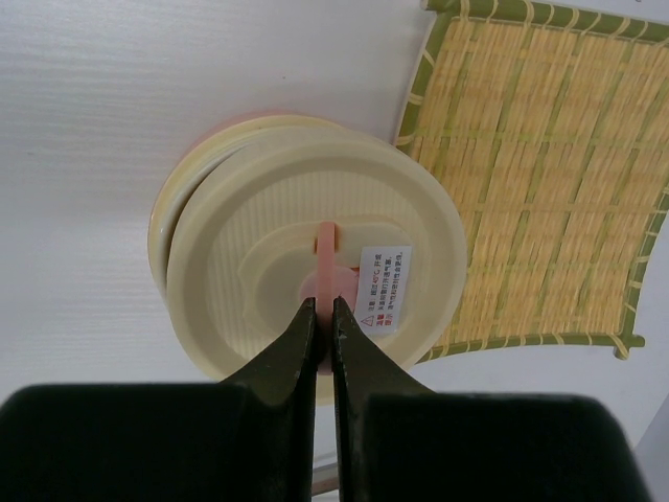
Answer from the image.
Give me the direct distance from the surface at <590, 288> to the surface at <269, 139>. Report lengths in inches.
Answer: 11
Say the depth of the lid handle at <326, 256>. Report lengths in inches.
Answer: 6
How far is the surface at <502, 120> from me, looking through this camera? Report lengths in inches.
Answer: 9
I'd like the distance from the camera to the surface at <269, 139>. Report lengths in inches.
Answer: 5
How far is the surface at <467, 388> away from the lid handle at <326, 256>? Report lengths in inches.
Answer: 9
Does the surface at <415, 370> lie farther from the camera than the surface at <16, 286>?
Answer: yes
